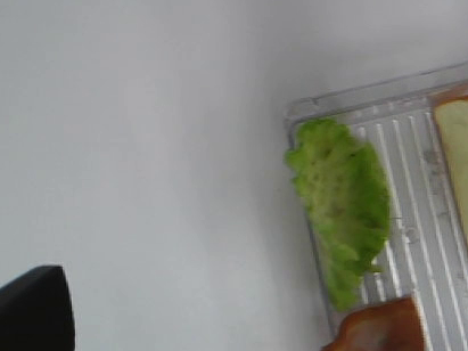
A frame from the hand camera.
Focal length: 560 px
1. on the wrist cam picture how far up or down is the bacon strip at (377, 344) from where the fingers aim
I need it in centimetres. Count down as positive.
16.4
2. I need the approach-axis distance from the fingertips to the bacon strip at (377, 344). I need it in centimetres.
18.5
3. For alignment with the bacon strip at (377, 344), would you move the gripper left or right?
right
